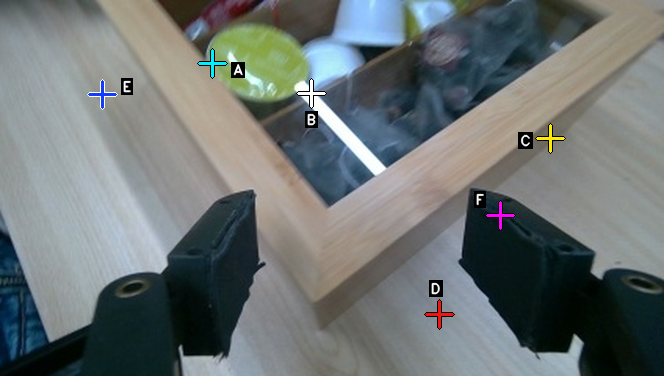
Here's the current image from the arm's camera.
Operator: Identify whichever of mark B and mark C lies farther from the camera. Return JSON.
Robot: {"result": "mark C"}
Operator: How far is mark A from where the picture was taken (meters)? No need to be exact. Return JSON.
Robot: {"result_m": 0.17}
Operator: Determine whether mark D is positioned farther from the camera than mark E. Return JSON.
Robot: {"result": false}
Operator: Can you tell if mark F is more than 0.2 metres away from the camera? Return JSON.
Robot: {"result": false}
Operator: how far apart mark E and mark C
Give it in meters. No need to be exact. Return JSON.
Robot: {"result_m": 0.32}
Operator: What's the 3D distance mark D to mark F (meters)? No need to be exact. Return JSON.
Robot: {"result_m": 0.13}
